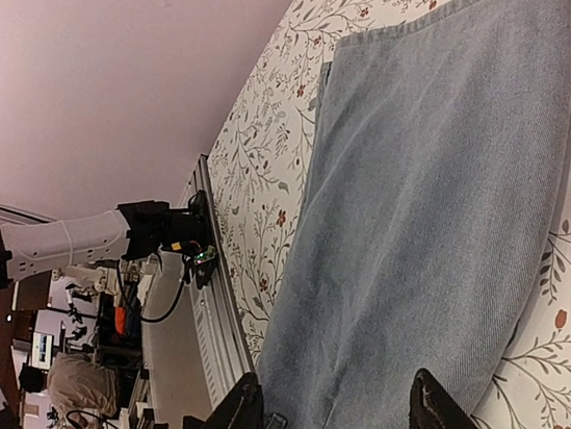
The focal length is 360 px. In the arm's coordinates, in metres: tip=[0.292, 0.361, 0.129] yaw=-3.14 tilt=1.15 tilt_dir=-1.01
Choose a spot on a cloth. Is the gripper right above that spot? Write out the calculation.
Cloth: at (445, 107)
Spot straight below the gripper: (499, 361)
Error right in the picture ≈ 0.001 m
Error up in the picture ≈ 0.155 m
Picture right, in the arm's axes = (cos(yaw), sin(yaw)) = (cos(-3.14), sin(-3.14)) = (-1.000, -0.002)
Picture up, in the arm's axes = (-sin(yaw), cos(yaw)) = (0.002, -1.000)
Move = error right × picture right + error up × picture up = 0.001 × (-1.000, -0.002) + 0.155 × (0.002, -1.000) = (-0.001, -0.155) m
New position = tip + move = (0.292, 0.361) + (-0.001, -0.155) = (0.291, 0.206) m
Length of the move = √((-0.001)² + (-0.155)²) = 0.155 m
Lined up (within 0.02 m)? 0.155 ≥ 0.02, so no
